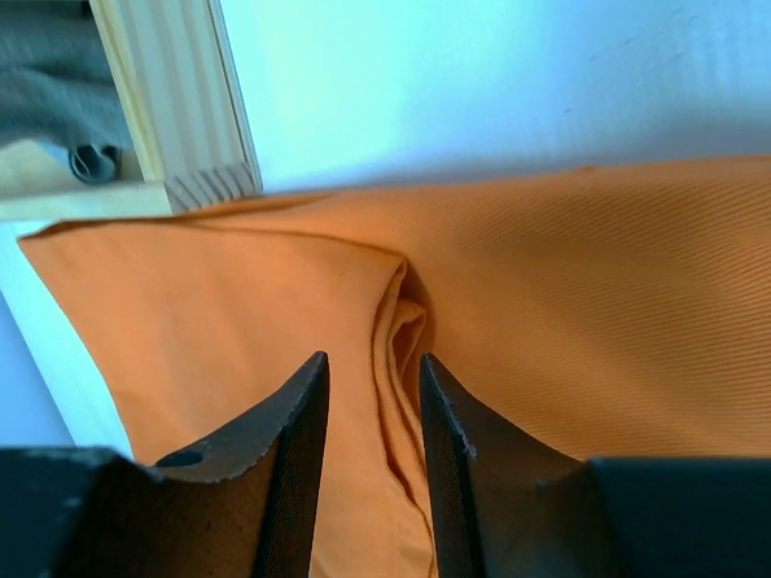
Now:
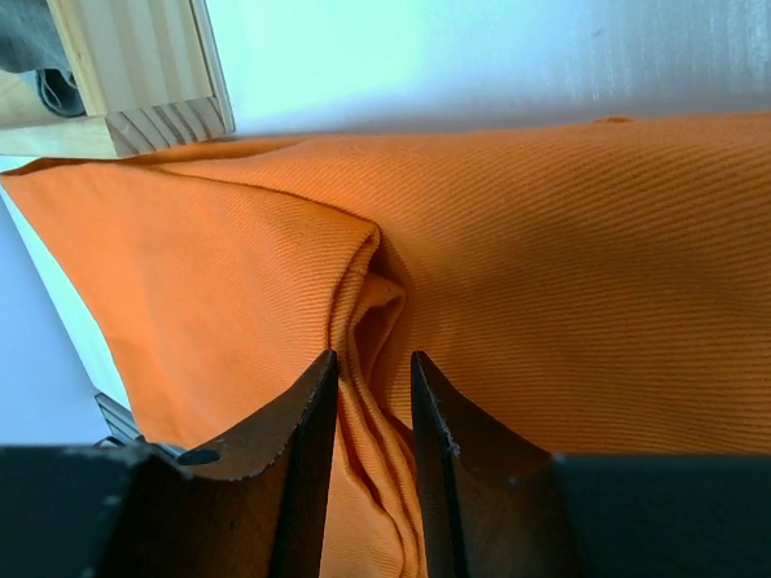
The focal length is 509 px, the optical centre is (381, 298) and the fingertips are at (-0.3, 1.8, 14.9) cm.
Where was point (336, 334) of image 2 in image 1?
[378, 346]
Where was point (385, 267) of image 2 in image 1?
[411, 291]
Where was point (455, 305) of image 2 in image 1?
[474, 320]
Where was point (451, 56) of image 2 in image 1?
[456, 125]
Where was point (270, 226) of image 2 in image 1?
[311, 264]
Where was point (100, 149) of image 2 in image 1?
[153, 209]
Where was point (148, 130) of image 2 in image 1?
[196, 191]
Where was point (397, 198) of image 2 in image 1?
[423, 235]
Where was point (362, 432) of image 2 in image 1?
[398, 431]
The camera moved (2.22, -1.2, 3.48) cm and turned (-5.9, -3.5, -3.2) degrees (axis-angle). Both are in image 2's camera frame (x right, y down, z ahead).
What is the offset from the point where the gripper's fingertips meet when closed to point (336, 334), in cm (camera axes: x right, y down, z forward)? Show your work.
Match in image 1: (378, 346)
Lens distortion: small
Corrected for the turn = (378, 346) rotated by (5.9, 3.5, 3.2) degrees = (408, 294)
Disparity in x = 408 - 336 = 72 px
Pixels from centre = 408 - 381 = 27 px
Depth = (focal length · move right - pixels from centre · move ahead) / disparity = (509 · 2.22 - 27 · 3.48) / 72 = (1129.98 - 93.96) / 72 = 1036.02 / 72 = 14.4 cm
Right of the camera = (x - centre x) · depth / focal length = (336 - 381) · 14.4 / 509 = -1.3 cm
Down from the camera = (y - centre y) · depth / focal length = (334 - 298) · 14.4 / 509 = 1.0 cm
Offset = (right, down, depth) - fingertips = (-1.3, 1.0, 14.4) - (-0.3, 1.8, 14.9) = (-1.0, -0.8, -0.5) cm
Between the fingers? yes
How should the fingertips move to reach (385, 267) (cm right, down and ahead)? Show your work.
Match in image 1: (411, 291)
Lens distortion: small
Corrected for the turn = (411, 291) rotated by (5.9, 3.5, 3.2) degrees = (444, 241)
Disparity in x = 444 - 385 = 59 px
Pixels from centre = 444 - 381 = 63 px
Depth = (focal length · move right - pixels from centre · move ahead) / disparity = (509 · 2.22 - 63 · 3.48) / 59 = (1129.98 - 219.24) / 59 = 910.74 / 59 = 15.4 cm
Right of the camera = (x - centre x) · depth / focal length = (385 - 381) · 15.4 / 509 = 0.1 cm
Down from the camera = (y - centre y) · depth / focal length = (267 - 298) · 15.4 / 509 = -0.9 cm
Offset = (right, down, depth) - fingertips = (0.1, -0.9, 15.4) - (-0.3, 1.8, 14.9) = (0.4, -2.7, 0.5) cm
Between the fingers? no
